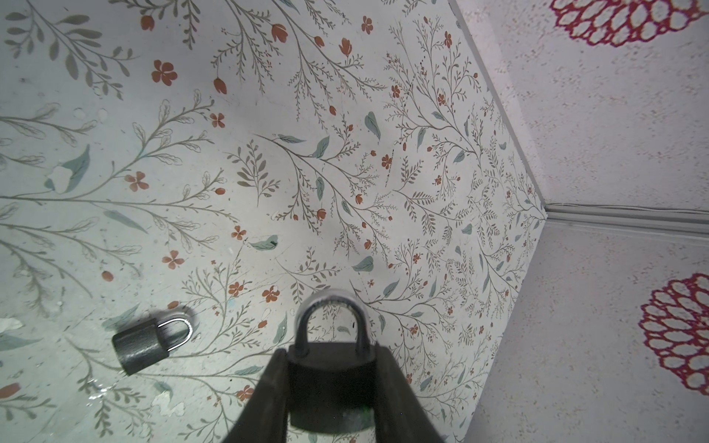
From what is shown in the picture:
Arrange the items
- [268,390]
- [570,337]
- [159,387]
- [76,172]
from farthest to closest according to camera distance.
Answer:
1. [570,337]
2. [159,387]
3. [76,172]
4. [268,390]

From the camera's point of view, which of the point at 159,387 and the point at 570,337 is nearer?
the point at 159,387

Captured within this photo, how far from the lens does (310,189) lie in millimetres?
263

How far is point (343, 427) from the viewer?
80mm

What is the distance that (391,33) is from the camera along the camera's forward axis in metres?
0.296

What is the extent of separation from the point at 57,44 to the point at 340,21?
22.9 centimetres

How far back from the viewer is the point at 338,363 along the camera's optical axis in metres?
0.082

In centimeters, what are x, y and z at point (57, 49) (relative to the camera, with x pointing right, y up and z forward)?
(-17.8, 10.3, 15.8)

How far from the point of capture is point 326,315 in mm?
292

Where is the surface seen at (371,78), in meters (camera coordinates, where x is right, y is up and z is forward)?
(0.044, 0.154, 0.288)

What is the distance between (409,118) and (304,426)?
0.328m

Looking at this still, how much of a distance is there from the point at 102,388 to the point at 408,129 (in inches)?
15.31

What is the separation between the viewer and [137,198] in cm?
18.9

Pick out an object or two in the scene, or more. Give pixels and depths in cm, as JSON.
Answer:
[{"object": "dark padlock", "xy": [331, 391], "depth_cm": 7.9}]

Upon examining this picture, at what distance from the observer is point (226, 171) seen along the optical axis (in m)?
0.219

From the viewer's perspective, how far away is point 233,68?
213 millimetres

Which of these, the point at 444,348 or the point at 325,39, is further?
the point at 444,348

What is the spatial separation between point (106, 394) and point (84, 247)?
11.0cm
